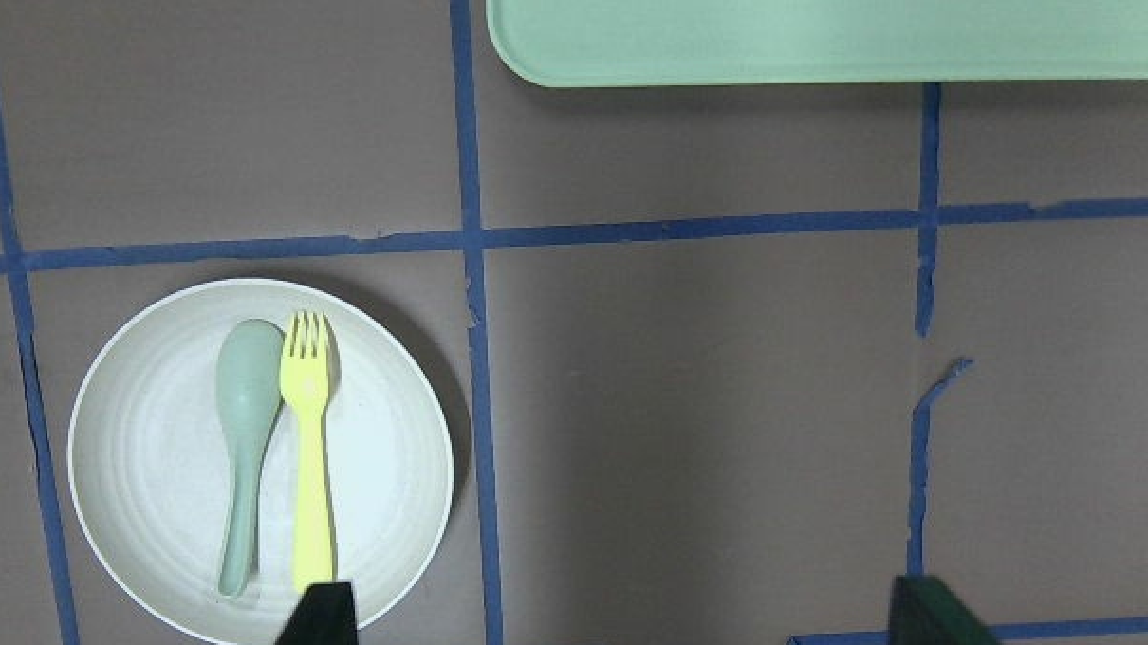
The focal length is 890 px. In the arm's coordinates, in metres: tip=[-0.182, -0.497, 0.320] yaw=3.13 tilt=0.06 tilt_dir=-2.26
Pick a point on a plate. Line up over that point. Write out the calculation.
Plate: pixel (147, 442)
Spot straight below the gripper: (567, 365)
Error right in the image ~ -0.230 m
Error up in the image ~ -0.037 m
Image right, in the arm's axes = (cos(yaw), sin(yaw)) = (cos(3.13), sin(3.13)) = (-1.000, 0.012)
Image up, in the arm's axes = (-sin(yaw), cos(yaw)) = (-0.012, -1.000)
Move = error right * image right + error up * image up = -0.230 * (-1.000, 0.012) + (-0.037) * (-0.012, -1.000) = (0.230, 0.034) m
New position = tip + move = (-0.182, -0.497) + (0.230, 0.034) = (0.048, -0.463) m
Length of the move = sqrt(0.230**2 + 0.034**2) = 0.232 m
Lined up before the move (within 0.02 m)? 0.232 >= 0.02, so no
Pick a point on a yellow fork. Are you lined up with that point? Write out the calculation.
Yellow fork: pixel (306, 344)
Spot straight below the gripper: (567, 365)
Error right in the image ~ -0.137 m
Error up in the image ~ 0.015 m
Image right, in the arm's axes = (cos(yaw), sin(yaw)) = (cos(3.13), sin(3.13)) = (-1.000, 0.012)
Image up, in the arm's axes = (-sin(yaw), cos(yaw)) = (-0.012, -1.000)
Move = error right * image right + error up * image up = -0.137 * (-1.000, 0.012) + 0.015 * (-0.012, -1.000) = (0.137, -0.017) m
New position = tip + move = (-0.182, -0.497) + (0.137, -0.017) = (-0.045, -0.514) m
Length of the move = sqrt(0.137**2 + (-0.017)**2) = 0.138 m
Lined up (within 0.02 m)? 0.138 >= 0.02, so no
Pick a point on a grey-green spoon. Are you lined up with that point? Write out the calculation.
Grey-green spoon: pixel (247, 367)
Spot straight below the gripper: (567, 365)
Error right in the image ~ -0.168 m
Error up in the image ~ 0.004 m
Image right, in the arm's axes = (cos(yaw), sin(yaw)) = (cos(3.13), sin(3.13)) = (-1.000, 0.012)
Image up, in the arm's axes = (-sin(yaw), cos(yaw)) = (-0.012, -1.000)
Move = error right * image right + error up * image up = -0.168 * (-1.000, 0.012) + 0.004 * (-0.012, -1.000) = (0.168, -0.006) m
New position = tip + move = (-0.182, -0.497) + (0.168, -0.006) = (-0.014, -0.503) m
Length of the move = sqrt(0.168**2 + (-0.006)**2) = 0.168 m
Lined up (within 0.02 m)? 0.168 >= 0.02, so no
